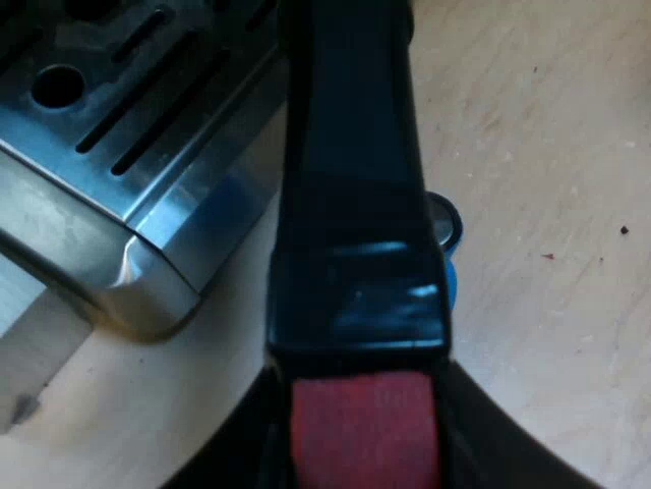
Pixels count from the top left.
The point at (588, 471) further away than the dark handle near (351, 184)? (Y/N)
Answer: Y.
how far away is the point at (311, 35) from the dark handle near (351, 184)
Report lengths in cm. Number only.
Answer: 3.0
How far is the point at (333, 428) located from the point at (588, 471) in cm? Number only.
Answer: 19.9
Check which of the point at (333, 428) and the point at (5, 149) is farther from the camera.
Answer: point at (5, 149)
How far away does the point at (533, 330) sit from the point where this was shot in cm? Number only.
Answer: 26.3
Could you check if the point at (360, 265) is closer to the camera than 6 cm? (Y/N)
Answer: N.
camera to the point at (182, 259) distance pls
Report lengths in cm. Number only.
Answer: 22.2
